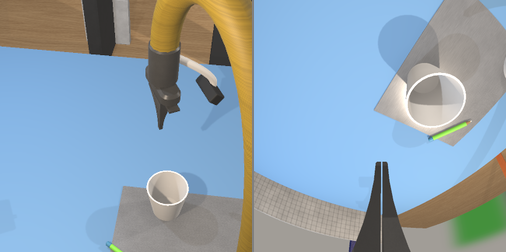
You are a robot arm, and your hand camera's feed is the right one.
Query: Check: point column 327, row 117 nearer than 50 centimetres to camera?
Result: yes
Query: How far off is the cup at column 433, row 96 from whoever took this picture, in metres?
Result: 0.258
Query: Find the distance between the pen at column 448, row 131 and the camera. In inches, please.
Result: 12.8
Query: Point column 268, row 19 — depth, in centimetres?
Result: 17.6
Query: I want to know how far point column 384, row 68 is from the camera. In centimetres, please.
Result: 25.1
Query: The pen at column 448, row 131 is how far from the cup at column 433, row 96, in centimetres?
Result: 11.3
